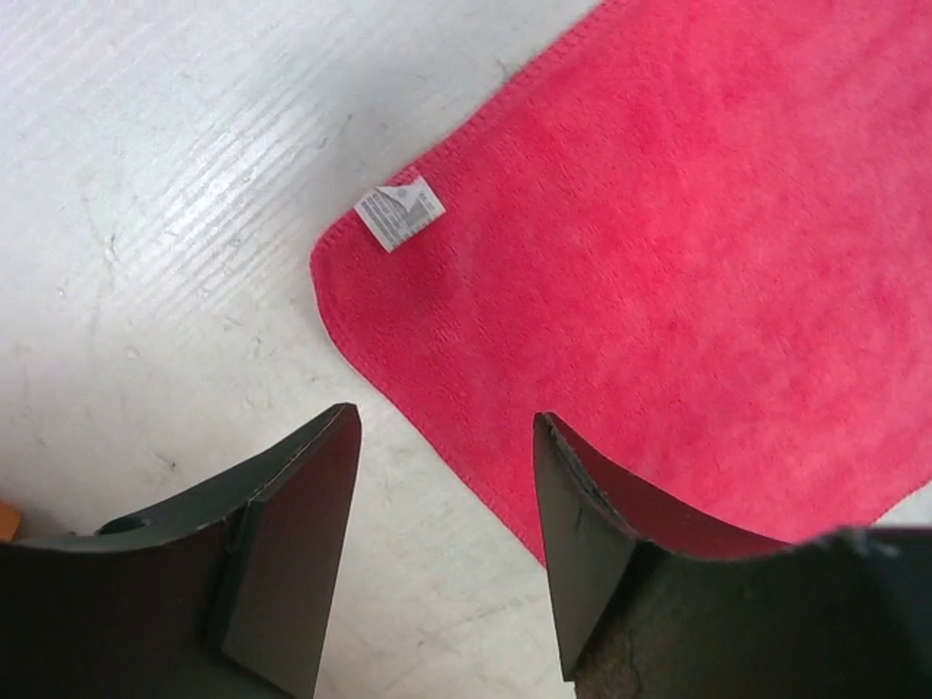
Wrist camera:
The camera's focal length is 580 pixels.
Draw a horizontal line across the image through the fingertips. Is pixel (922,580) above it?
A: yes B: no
B: no
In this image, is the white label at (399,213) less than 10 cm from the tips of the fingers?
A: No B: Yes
B: Yes
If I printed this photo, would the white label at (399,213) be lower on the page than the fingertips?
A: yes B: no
B: no
